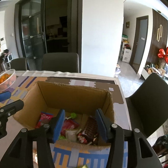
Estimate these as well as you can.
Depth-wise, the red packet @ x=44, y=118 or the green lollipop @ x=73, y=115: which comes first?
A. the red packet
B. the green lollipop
A.
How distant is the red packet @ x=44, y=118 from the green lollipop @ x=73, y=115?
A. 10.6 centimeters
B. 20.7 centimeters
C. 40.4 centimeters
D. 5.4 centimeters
A.
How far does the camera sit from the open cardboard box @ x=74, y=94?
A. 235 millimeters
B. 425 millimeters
A.
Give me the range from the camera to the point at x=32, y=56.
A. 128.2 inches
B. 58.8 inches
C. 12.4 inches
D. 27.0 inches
B.
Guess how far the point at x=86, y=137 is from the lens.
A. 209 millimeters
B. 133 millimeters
A.
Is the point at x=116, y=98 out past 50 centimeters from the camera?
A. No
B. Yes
A.
